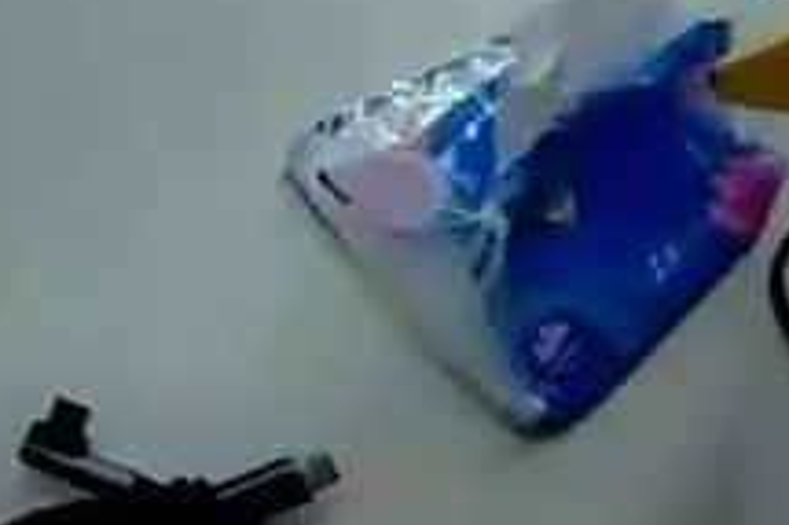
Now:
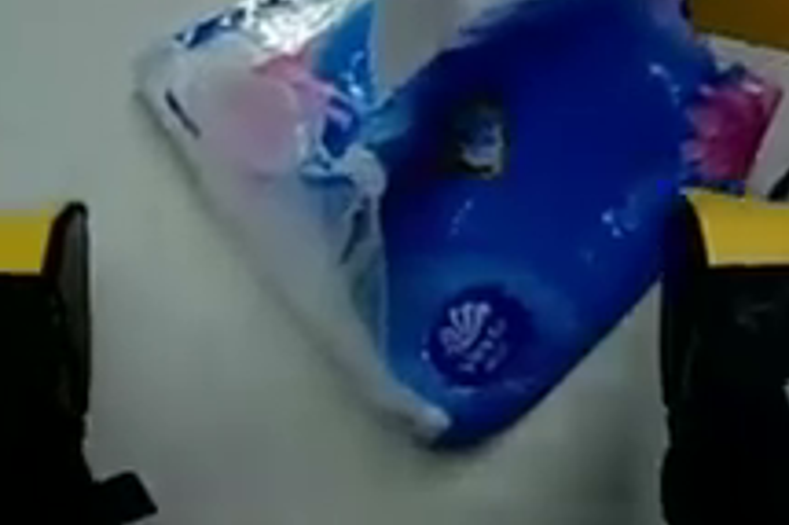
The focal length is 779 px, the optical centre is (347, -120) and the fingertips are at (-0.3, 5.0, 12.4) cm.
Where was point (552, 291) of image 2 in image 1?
[615, 314]
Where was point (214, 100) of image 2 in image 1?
[358, 174]
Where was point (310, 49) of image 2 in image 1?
[427, 132]
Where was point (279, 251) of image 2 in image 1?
[414, 288]
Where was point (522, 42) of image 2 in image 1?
[594, 127]
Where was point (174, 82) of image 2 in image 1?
[323, 162]
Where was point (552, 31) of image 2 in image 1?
[614, 118]
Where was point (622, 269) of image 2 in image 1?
[662, 297]
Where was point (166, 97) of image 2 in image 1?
[317, 174]
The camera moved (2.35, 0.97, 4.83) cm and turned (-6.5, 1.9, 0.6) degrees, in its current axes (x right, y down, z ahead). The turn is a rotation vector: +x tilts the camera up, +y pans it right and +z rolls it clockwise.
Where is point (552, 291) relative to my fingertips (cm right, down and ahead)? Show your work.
Match in image 1: (615, 314)
Lens distortion: too large to triangulate
Depth by eye ≈ 13.5 cm
Right of the camera ≈ 4.0 cm
Down from the camera ≈ 8.2 cm
From the fingertips = (right, down, depth) − fingertips = (4.0, 8.2, 13.5) − (-0.3, 5.0, 12.4) = (4.3, 3.2, 1.1) cm
If I closed now, would that point be between the fingertips? no
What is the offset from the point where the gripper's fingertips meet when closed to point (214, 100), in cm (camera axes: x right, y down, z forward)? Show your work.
Match in image 1: (358, 174)
Lens distortion: small
Without the rotation = (358, 174) rotated by (6.5, -1.9, -0.6) degrees = (335, 77)
Shift in x = 335 − 214 = 121 px
Pixels from centre = 335 − 347 = -12 px
Depth = (focal length × move right − pixels from centre × move ahead) ÷ shift = (779 × 2.35 − (-12) × 4.83) ÷ 121 = (1830.65 − (-57.96)) ÷ 121 = 1888.61 ÷ 121 = 15.6 cm
Right of the camera ≈ -2.8 cm
Down from the camera ≈ 4.6 cm
From the fingertips = (right, down, depth) − fingertips = (-2.8, 4.6, 15.6) − (-0.3, 5.0, 12.4) = (-2.5, -0.4, 3.2) cm
If I closed now, would that point be between the fingertips? no
